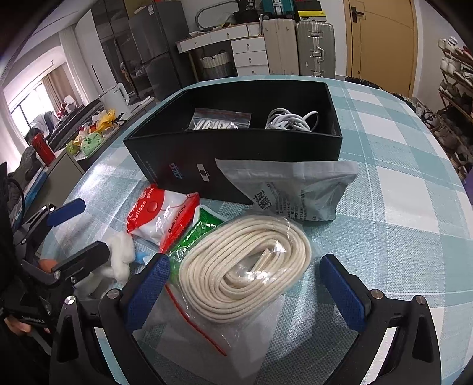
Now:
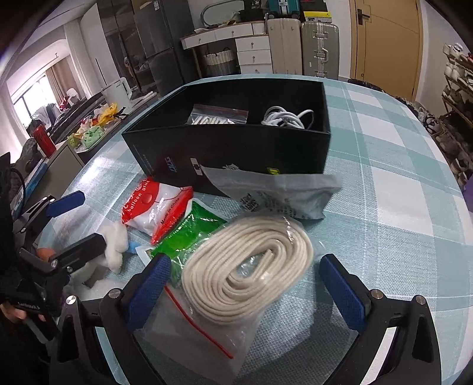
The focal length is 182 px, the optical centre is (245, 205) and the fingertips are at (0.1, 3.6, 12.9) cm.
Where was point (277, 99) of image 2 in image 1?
[280, 101]
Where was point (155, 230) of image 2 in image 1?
[162, 239]
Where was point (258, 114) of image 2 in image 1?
[261, 116]
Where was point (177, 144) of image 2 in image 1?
[181, 150]
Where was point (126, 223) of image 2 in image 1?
[131, 233]
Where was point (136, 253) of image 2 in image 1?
[143, 263]
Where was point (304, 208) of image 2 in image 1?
[316, 206]
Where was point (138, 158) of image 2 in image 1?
[141, 165]
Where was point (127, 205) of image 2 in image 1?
[132, 214]
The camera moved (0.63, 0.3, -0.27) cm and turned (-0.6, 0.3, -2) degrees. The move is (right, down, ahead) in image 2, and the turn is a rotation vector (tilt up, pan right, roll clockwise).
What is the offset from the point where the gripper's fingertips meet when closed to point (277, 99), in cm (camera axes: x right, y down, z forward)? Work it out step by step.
In image 1: (280, 101)
Lens distortion: too large to triangulate
Depth ≈ 18.1 cm
Right of the camera ≈ 3.6 cm
Down from the camera ≈ -12.0 cm
Offset = (right, down, depth) - fingertips = (3.6, -12.0, 18.1) - (0.1, 3.6, 12.9) = (3.5, -15.6, 5.2) cm
Between the fingers? no
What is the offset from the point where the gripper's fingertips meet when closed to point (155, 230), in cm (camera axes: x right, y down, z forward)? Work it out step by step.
In image 1: (162, 239)
Lens distortion: small
Corrected for the turn = (162, 239) rotated by (0.6, -0.3, 2) degrees = (160, 234)
Parallax in x = 160 - 155 = 5 px, too small to triangulate
Depth ≈ 13.3 cm
Right of the camera ≈ -7.3 cm
Down from the camera ≈ 2.0 cm
Offset = (right, down, depth) - fingertips = (-7.3, 2.0, 13.3) - (0.1, 3.6, 12.9) = (-7.4, -1.6, 0.4) cm
Between the fingers? no
